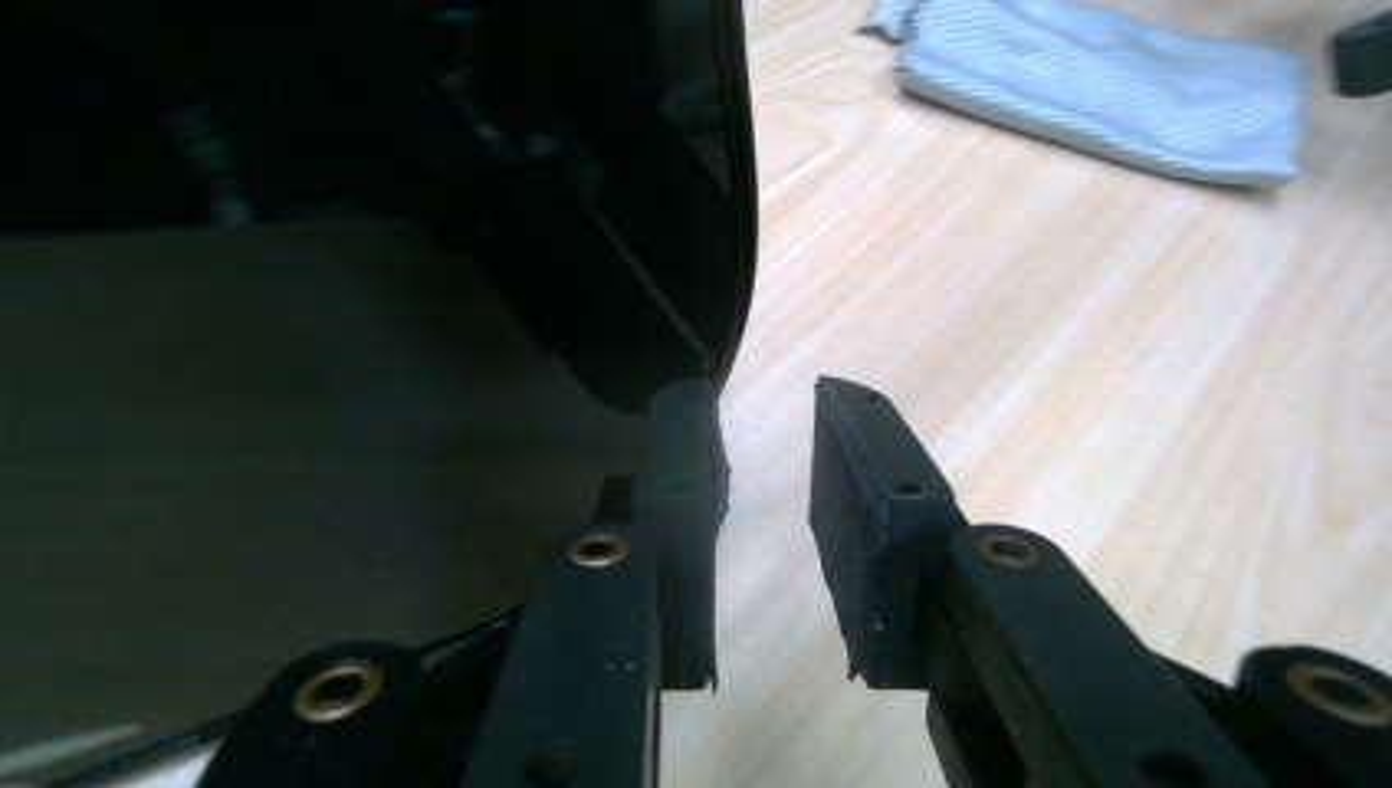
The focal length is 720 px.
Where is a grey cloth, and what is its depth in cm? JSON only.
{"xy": [1176, 103], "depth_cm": 22.8}
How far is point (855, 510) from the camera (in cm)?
8.4
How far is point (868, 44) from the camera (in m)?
0.249
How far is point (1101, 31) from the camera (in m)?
0.246
